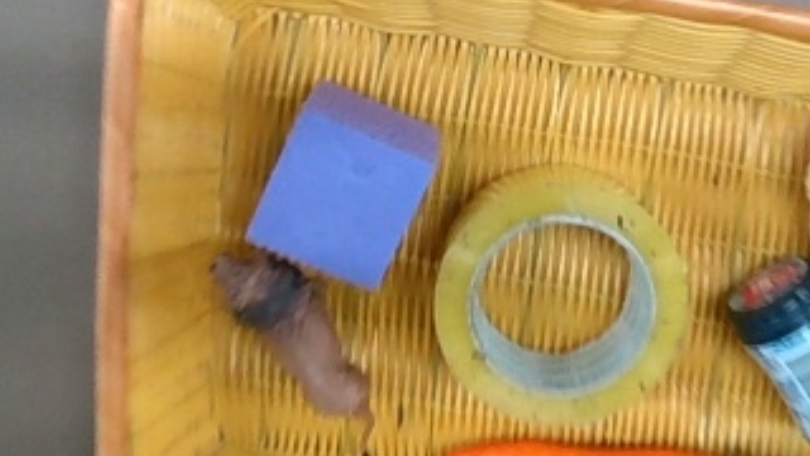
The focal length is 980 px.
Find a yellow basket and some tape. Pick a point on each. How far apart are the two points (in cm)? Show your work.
Yellow basket: pixel (694, 97), depth ~ 45.5 cm
Tape: pixel (580, 383), depth ~ 44.3 cm
Gap in the image plane ~ 14.1 cm
Depth gap = 45.5 - 44.3 = 1.2 cm
Straight-line distance = sqrt(gap in the image plane**2 + depth gap**2) = sqrt(14.1**2 + 1.2**2) = 14.2 cm
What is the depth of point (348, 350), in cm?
48.0
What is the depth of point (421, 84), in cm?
45.1
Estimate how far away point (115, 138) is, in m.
0.388
